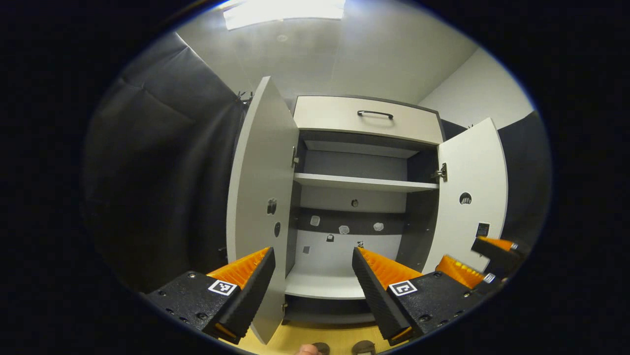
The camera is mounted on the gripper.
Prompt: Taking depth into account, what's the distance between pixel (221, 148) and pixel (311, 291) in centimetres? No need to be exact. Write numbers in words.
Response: Eighty-one centimetres

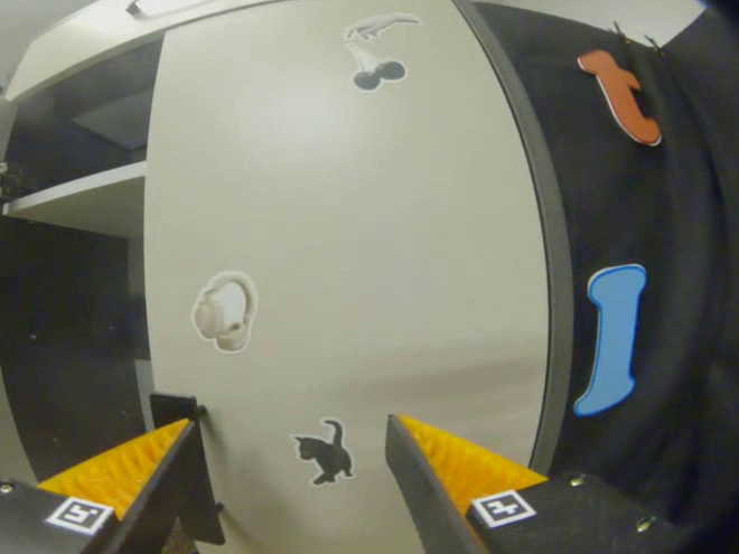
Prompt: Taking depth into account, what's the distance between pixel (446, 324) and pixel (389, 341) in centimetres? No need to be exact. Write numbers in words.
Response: Three centimetres

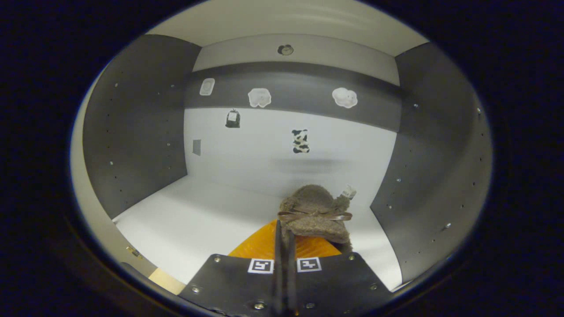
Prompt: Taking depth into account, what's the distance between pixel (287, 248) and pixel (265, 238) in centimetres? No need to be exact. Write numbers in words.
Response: Two centimetres

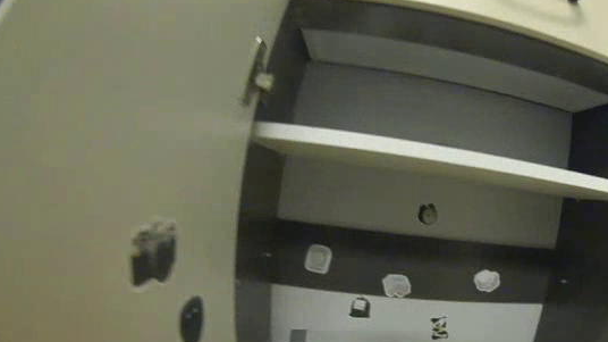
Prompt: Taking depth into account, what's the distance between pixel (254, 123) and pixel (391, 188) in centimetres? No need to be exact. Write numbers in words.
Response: Twenty-nine centimetres

